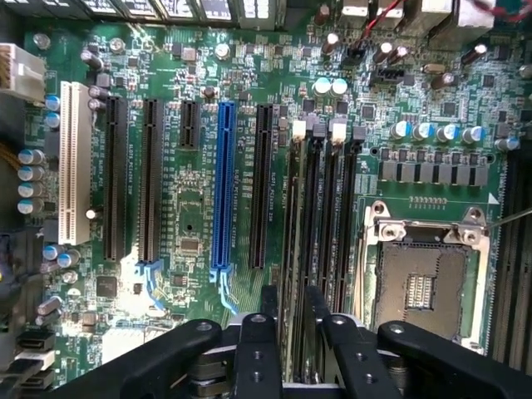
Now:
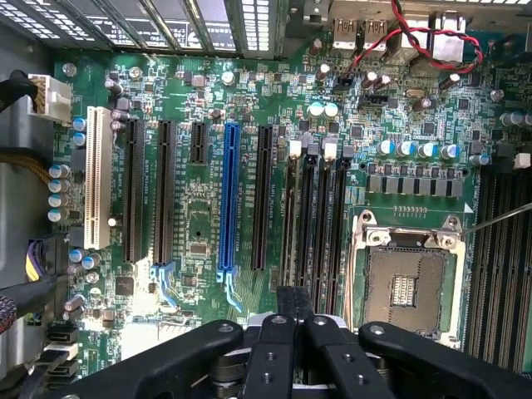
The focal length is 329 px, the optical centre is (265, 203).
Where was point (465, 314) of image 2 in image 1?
[488, 318]
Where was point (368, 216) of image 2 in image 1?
[381, 208]
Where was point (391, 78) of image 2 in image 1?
[408, 51]
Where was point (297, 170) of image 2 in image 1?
[301, 155]
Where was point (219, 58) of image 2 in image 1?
[212, 29]
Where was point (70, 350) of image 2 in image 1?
[45, 358]
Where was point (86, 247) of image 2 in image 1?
[60, 242]
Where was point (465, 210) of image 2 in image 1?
[490, 201]
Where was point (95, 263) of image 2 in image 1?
[72, 261]
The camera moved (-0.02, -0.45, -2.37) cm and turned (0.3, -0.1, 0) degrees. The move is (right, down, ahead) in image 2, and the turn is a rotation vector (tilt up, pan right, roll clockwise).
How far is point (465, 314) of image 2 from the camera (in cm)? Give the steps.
In image 1: (488, 318)
Lens distortion: small
With the camera's turn undone = (488, 318) rotated by (-0.3, 0.1, 0) degrees = (489, 320)
Shift in x = 489 - 465 = 24 px
Pixels from centre = 489 - 265 = 224 px
Depth = (focal length * move right - pixels from centre * move ahead) / shift = (329 * (-0.02) - 224 * (-2.37)) / 24 = (-6.58 - (-530.88)) / 24 = 524.3 / 24 = 21.8 cm
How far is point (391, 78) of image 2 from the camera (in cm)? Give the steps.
In image 1: (408, 51)
Lens distortion: small
With the camera's turn undone = (408, 51) rotated by (-0.3, 0.1, 0) degrees = (408, 53)
Shift in y = 53 - 78 = -25 px
Pixels from centre = 53 - 203 = -150 px
Depth = (focal length * move down - pixels from centre * move ahead) / shift = (329 * (-0.45) - (-150) * (-2.37)) / (-25) = (-148.05 - 355.5) / (-25) = -503.55 / (-25) = 20.1 cm
